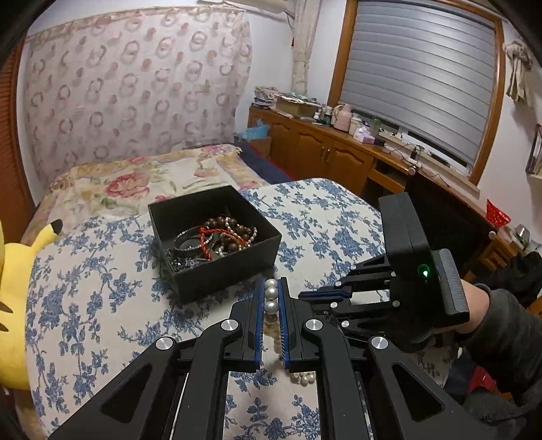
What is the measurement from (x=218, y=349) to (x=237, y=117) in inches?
94.55

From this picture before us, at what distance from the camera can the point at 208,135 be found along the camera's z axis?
202.2cm

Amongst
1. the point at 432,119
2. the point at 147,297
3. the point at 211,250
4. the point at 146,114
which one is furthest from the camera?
the point at 146,114

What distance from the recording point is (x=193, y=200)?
284 mm

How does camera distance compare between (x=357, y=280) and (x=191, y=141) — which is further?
(x=191, y=141)

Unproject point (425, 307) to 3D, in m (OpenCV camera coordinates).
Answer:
(0.117, 0.064, 0.119)

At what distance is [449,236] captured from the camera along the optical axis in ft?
1.991

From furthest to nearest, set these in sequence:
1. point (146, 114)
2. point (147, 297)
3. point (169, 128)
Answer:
1. point (169, 128)
2. point (146, 114)
3. point (147, 297)

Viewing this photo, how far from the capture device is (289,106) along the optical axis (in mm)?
1704

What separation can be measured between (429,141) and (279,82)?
1718 millimetres

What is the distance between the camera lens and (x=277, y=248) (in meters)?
0.251

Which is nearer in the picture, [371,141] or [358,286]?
[358,286]

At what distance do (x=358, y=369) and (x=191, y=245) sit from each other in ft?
0.858

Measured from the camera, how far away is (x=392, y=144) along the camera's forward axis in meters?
1.433

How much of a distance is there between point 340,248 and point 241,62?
2.202 metres

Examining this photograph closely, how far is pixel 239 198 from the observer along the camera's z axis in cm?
29.8

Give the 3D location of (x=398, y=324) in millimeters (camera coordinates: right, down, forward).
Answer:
(105, 84, 134)

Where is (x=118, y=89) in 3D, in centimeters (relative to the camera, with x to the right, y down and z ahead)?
(-131.3, -115.7, 120.3)

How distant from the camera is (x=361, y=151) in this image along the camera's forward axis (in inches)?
51.18

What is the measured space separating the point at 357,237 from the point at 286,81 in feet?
7.600

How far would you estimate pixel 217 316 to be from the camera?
0.669 feet

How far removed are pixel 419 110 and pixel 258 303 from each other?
1.851 meters

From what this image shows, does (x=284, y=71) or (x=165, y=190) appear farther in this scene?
(x=284, y=71)
